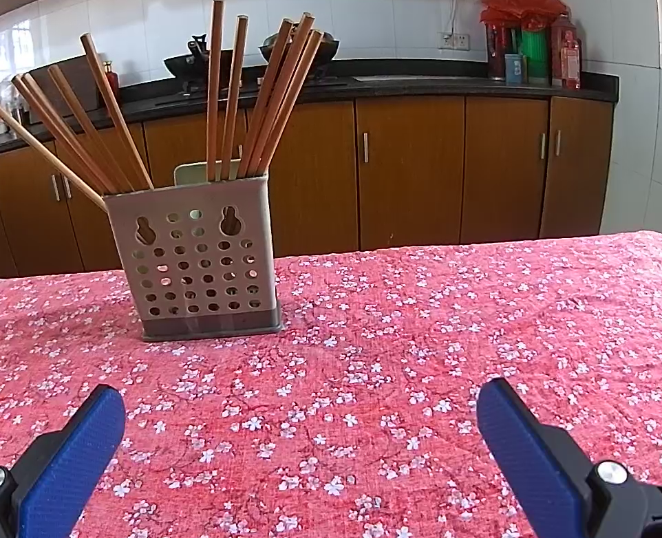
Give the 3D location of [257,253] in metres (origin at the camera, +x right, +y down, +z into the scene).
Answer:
(-0.059, -0.013, 0.342)

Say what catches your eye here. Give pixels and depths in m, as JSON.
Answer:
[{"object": "holder", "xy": [204, 261], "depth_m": 0.342}]

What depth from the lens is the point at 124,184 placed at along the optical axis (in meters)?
0.296

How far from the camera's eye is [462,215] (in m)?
1.654

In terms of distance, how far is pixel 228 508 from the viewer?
0.214 m

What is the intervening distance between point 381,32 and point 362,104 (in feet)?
2.298

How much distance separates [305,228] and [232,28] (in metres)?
1.055

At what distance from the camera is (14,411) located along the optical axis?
26.7 centimetres

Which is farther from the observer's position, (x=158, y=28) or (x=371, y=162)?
(x=158, y=28)

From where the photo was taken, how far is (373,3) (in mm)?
1749

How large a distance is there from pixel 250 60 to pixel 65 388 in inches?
73.99

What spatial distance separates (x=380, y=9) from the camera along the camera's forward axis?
5.801 feet

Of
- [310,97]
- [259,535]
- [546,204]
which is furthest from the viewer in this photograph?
[546,204]

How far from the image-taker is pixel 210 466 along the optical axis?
242 mm

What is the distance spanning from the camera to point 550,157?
1.560 m

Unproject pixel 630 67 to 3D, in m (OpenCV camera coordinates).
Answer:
(1.283, -0.835, 1.308)

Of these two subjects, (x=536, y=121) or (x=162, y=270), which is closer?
(x=162, y=270)

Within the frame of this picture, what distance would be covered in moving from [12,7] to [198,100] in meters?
1.387
